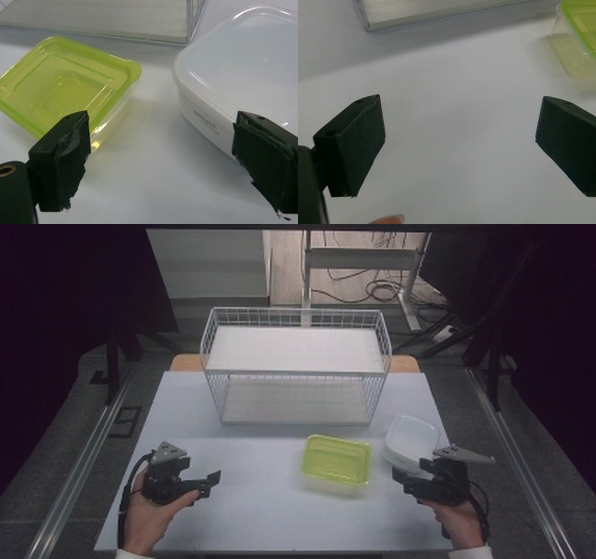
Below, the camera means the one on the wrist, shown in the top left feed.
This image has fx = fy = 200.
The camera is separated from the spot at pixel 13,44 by 35.7 centimeters.
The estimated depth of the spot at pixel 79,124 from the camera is 8.4 centimeters.
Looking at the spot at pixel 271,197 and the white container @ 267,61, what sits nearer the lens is the spot at pixel 271,197.
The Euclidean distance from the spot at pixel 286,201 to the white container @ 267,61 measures 13.3 centimeters.
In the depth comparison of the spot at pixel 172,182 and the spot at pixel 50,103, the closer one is the spot at pixel 172,182.
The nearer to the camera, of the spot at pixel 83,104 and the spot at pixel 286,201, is the spot at pixel 286,201.
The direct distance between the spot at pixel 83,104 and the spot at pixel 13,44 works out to 24.8 centimeters.
